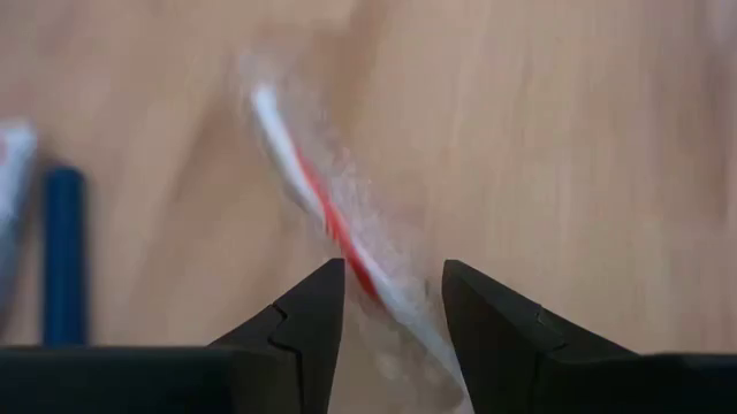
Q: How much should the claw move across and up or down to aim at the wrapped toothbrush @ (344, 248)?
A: 1.7 centimeters to the left / 0.1 centimeters up
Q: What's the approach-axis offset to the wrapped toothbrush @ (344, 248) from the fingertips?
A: 1.3 centimeters
